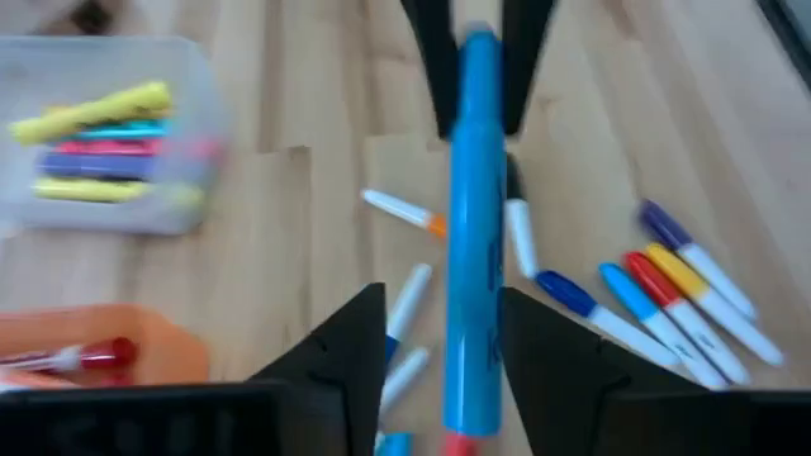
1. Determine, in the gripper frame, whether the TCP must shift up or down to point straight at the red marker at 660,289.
down
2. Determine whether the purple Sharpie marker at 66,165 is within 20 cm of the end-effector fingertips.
no
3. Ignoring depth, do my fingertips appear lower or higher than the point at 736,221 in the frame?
lower
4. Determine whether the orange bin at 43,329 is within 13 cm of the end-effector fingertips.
no
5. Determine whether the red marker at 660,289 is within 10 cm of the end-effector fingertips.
no
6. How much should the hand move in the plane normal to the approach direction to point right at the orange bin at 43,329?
22.1 cm left; 7.8 cm down
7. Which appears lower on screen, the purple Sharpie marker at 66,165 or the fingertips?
the fingertips
